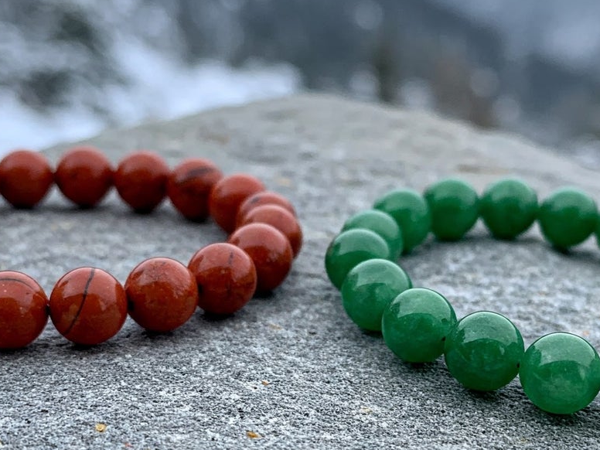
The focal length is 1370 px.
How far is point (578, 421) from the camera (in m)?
0.169
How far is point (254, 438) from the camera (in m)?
0.161
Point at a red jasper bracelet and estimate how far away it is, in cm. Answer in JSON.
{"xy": [80, 288], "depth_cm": 17.8}
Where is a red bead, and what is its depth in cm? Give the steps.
Position in the image: (87, 306)
Endpoints: (74, 268), (102, 341)
Span in the image = sqrt((102 - 74)^2 + (341 - 268)^2) = 78 px
Actual span ≈ 1.0 cm
Distance from the camera = focal length * actual span / span in the image = 1370 * 1.0 / 78 = 17.6 cm
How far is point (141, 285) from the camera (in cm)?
18.2
